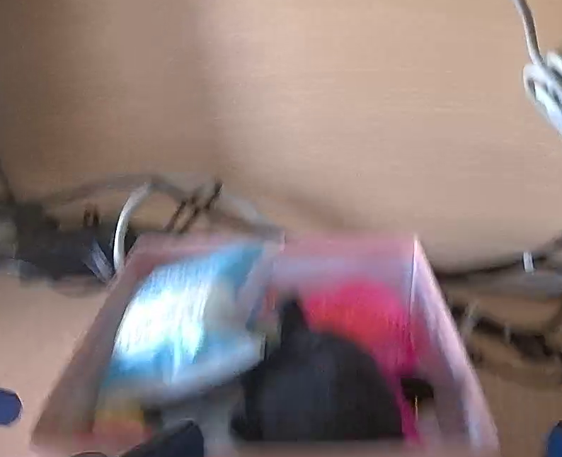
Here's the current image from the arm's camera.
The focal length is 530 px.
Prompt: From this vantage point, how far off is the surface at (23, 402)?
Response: Approximately 12.4 in

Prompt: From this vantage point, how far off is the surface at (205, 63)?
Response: Approximately 16.1 in

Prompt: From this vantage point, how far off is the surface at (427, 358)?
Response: Approximately 10.8 in

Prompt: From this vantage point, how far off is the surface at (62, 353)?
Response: Approximately 14.2 in

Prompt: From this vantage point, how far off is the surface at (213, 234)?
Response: Approximately 18.0 in

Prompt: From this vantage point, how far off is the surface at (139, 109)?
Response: Approximately 17.3 in

